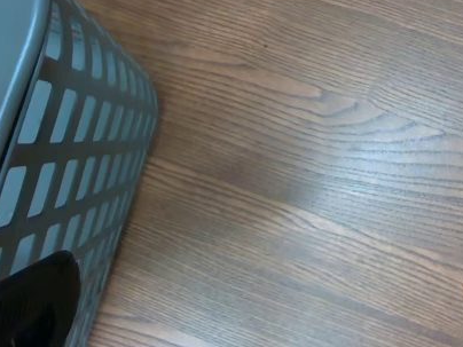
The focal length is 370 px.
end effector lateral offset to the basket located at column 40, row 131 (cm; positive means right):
-10
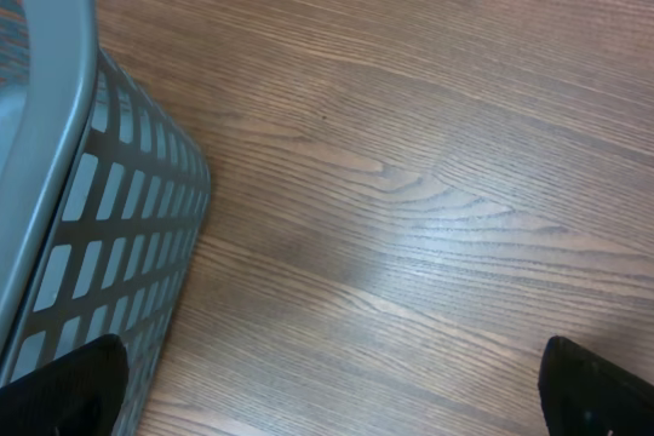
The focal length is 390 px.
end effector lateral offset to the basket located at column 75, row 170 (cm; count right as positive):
-9
